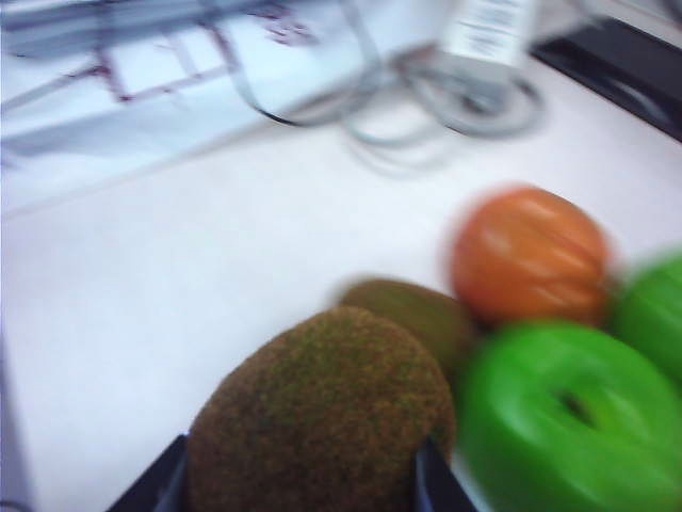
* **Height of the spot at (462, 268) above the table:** 0.05 m
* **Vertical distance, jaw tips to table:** 0.13 m
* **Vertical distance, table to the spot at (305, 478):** 0.14 m
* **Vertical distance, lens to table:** 0.23 m
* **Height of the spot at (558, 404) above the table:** 0.07 m
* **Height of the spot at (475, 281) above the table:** 0.05 m
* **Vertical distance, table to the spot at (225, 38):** 0.03 m
